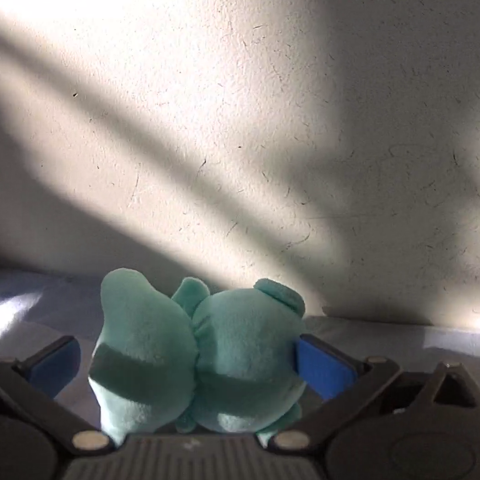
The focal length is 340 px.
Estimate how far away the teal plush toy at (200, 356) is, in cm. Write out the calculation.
True size ≈ 6.6 cm
Opposite edges: (93, 356), (294, 357)
Apparent size = sqrt((294 - 93)^2 + (357 - 356)^2) = 201 px
Distance from the camera = focal length * true size / apparent size = 340 * 6.6 / 201 = 11.2 cm
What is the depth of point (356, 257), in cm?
16.4
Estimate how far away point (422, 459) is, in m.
0.042
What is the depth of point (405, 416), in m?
0.054
